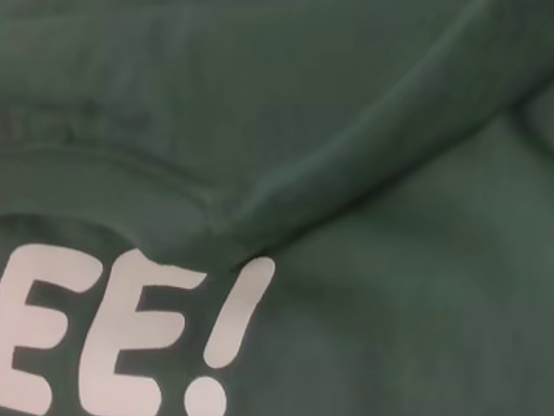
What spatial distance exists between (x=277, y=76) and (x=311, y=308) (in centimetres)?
7.7

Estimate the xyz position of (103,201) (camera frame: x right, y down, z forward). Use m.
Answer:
(-0.057, -0.002, 0.317)

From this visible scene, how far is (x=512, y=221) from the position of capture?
0.774 ft

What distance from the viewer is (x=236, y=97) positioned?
11.90 inches

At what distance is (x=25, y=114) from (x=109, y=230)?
0.066 metres

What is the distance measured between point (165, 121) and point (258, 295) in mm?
75

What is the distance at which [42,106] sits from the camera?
1.143 ft

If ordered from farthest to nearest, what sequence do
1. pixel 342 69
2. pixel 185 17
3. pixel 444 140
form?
pixel 185 17
pixel 342 69
pixel 444 140

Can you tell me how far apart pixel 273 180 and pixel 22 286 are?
0.365ft

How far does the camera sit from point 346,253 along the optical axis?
261mm

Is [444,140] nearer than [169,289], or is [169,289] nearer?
[444,140]

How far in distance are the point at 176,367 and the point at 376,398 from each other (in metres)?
0.066

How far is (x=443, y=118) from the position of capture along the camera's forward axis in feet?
0.779

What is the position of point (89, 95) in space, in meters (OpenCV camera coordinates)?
(-0.066, -0.040, 0.339)

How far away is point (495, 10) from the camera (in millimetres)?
219

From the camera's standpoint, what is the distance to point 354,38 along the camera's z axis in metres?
0.285

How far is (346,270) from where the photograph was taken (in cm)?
25.9

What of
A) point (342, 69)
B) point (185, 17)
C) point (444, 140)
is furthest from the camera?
point (185, 17)

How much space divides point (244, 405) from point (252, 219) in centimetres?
5.1

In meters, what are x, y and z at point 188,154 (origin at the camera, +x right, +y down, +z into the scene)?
(-0.028, -0.017, 0.305)

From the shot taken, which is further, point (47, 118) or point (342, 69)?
point (47, 118)

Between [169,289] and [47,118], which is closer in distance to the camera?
[169,289]

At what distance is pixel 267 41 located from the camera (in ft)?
0.995
